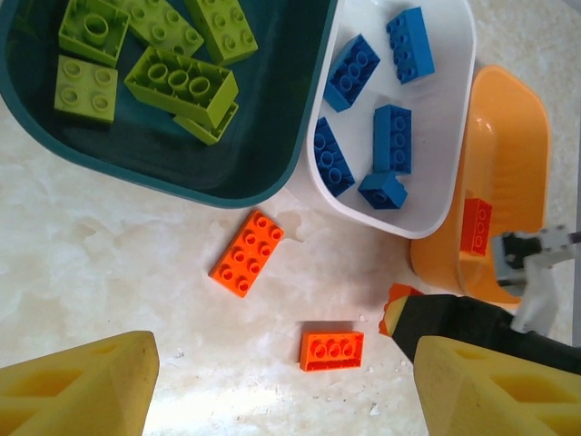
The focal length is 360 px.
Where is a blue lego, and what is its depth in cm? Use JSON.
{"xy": [406, 29], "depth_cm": 34.6}
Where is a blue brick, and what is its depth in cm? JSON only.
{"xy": [392, 120], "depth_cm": 34.1}
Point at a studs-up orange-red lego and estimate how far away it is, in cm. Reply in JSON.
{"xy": [239, 267], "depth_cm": 27.4}
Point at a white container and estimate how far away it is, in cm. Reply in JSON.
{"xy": [437, 99], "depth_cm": 35.6}
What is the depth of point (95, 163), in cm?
17.4
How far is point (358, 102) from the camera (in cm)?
34.5
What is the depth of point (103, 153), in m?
0.231
